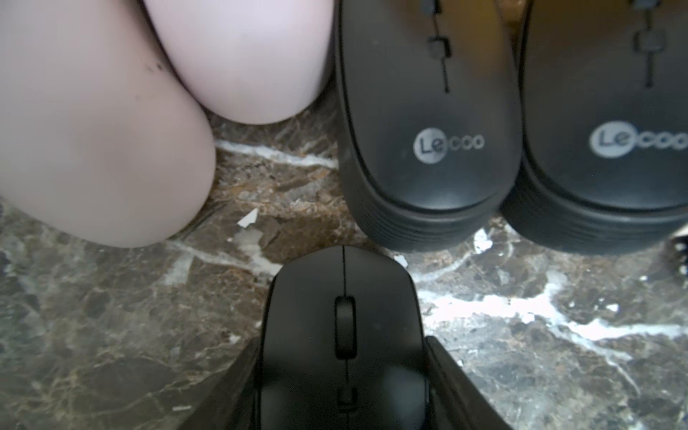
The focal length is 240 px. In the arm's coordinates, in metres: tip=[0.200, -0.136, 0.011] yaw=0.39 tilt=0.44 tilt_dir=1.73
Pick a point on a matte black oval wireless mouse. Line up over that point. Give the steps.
Matte black oval wireless mouse: at (342, 362)
Spot straight below the gripper: (341, 351)
Gap right in the image: about -0.001 m
Gap up in the image: about 0.007 m (measured in the arm's xy plane; from this camera angle, the point appears below the landing spot)
Image right, in the arm's axes = (cos(yaw), sin(yaw)) = (cos(0.39), sin(0.39)) = (0.925, 0.380)
Image up, in the arm's axes = (-sin(yaw), cos(yaw)) = (-0.380, 0.925)
Move = gap right * image right + gap up * image up = -0.001 * (0.925, 0.380) + 0.007 * (-0.380, 0.925) = (-0.004, 0.006) m
Goal = tip + move = (0.200, -0.136) + (-0.004, 0.006) = (0.196, -0.130) m
Distance to move = sqrt((-0.004)^2 + 0.006^2) = 0.007 m
Lined up already (within 0.02 m)? 0.007 < 0.02, so yes
